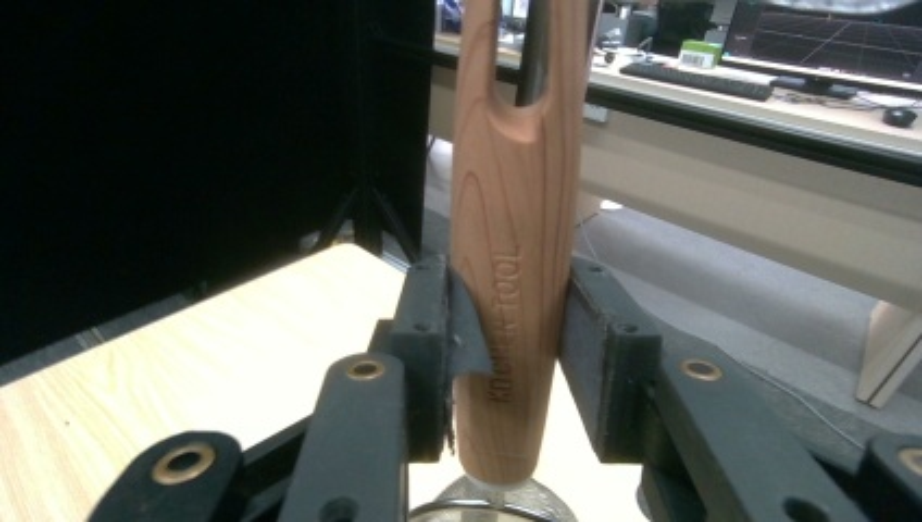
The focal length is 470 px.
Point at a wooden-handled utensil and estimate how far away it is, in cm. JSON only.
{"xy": [516, 272], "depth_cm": 9.1}
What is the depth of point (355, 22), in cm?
120.3
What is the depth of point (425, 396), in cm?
7.8
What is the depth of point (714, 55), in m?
1.68
